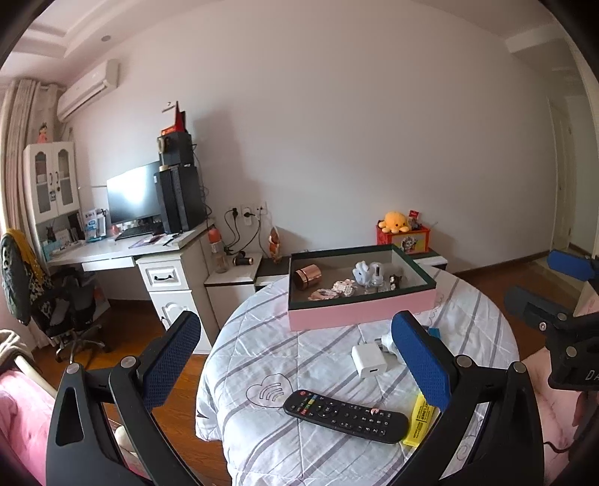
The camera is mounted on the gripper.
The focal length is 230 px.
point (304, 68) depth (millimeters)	1184
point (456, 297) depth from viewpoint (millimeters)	386
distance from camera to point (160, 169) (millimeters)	1070
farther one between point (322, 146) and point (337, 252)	point (322, 146)
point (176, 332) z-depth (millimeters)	84
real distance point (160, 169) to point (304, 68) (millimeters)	1108
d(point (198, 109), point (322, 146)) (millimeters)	874
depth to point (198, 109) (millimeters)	1264
